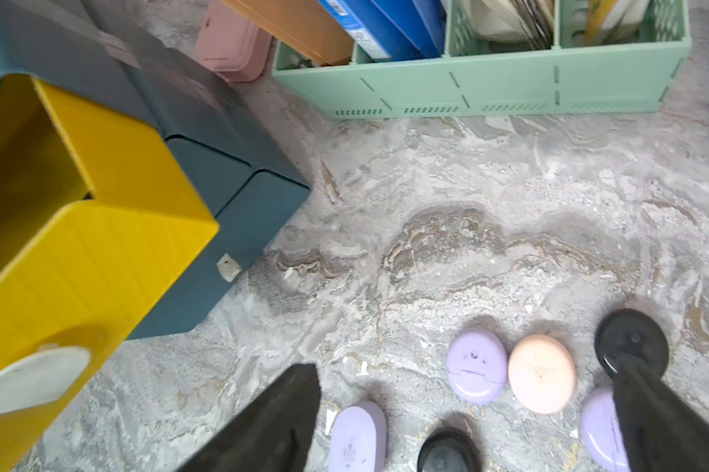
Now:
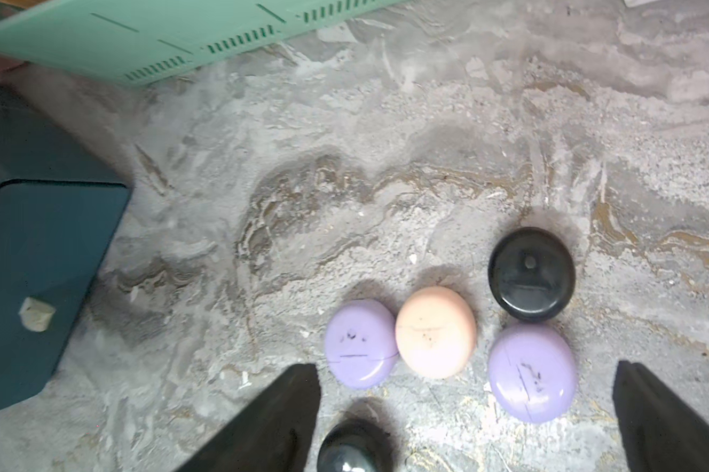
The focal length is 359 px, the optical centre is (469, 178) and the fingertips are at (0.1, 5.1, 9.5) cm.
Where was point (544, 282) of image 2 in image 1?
[645, 357]
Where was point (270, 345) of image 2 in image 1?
[392, 346]
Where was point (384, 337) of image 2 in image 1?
[500, 365]
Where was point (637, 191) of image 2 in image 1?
out of view
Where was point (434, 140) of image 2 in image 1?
[563, 221]
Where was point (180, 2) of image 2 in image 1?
[416, 84]
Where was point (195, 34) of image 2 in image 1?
[405, 100]
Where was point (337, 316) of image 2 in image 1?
[462, 336]
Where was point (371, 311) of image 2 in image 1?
[491, 341]
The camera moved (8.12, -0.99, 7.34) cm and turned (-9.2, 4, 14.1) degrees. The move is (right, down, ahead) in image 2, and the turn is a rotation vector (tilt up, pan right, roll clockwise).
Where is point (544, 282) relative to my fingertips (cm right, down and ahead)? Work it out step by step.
In image 1: (645, 357)
Lens distortion: small
Without the rotation = (645, 357) rotated by (9.2, -4, -14.1) degrees = (635, 246)
Parallax in x = 635 − 544 = 91 px
Pixels from centre = 635 − 469 = 166 px
Depth = (focal length × move right − pixels from centre × move ahead) ÷ parallax = (359 × 8.12 − 166 × 7.34) ÷ 91 = (2915.08 − 1218.44) ÷ 91 = 1696.64 ÷ 91 = 18.6 cm
Right of the camera ≈ 3.9 cm
Down from the camera ≈ 5.1 cm
Offset = (right, down, depth) − fingertips = (3.9, 5.1, 18.6) − (0.1, 5.1, 9.5) = (3.8, 0.0, 9.1) cm
If I closed now, would that point be between the fingertips? no
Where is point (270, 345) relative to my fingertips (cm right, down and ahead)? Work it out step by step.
In image 1: (392, 346)
Lens distortion: small
Without the rotation = (392, 346) rotated by (9.2, -4, -14.1) degrees = (406, 298)
Parallax in x = 406 − 270 = 136 px
Pixels from centre = 406 − 469 = -63 px
Depth = (focal length × move right − pixels from centre × move ahead) ÷ parallax = (359 × 8.12 − (-63) × 7.34) ÷ 136 = (2915.08 − (-462.42)) ÷ 136 = 3377.5 ÷ 136 = 24.8 cm
Right of the camera ≈ -13.7 cm
Down from the camera ≈ 10.9 cm
Offset = (right, down, depth) − fingertips = (-13.7, 10.9, 24.8) − (0.1, 5.1, 9.5) = (-13.8, 5.8, 15.3) cm
If I closed now, would that point be between the fingertips? no
